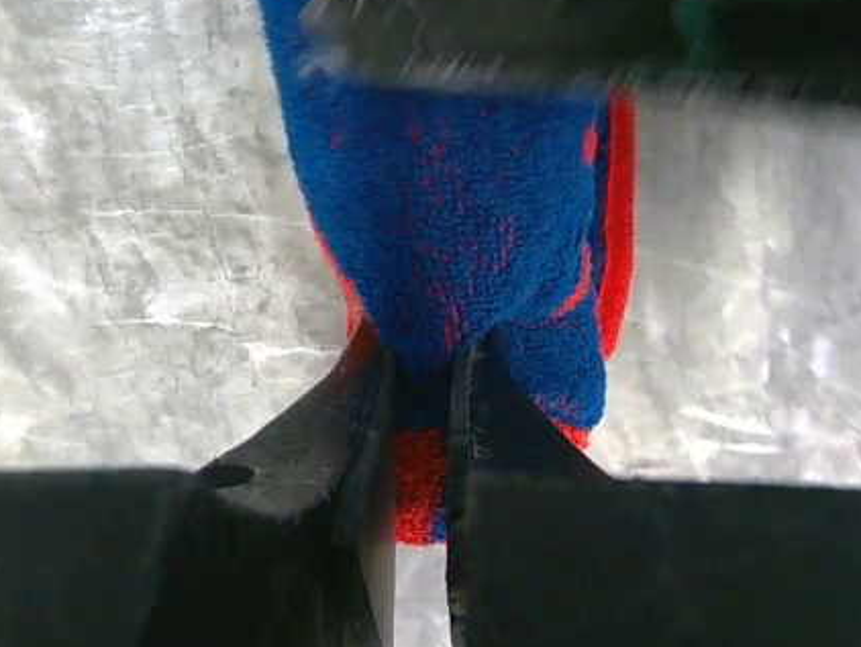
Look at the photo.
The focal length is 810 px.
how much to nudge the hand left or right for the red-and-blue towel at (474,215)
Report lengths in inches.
right 0.3 in
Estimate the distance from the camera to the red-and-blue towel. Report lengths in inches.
4.5 in
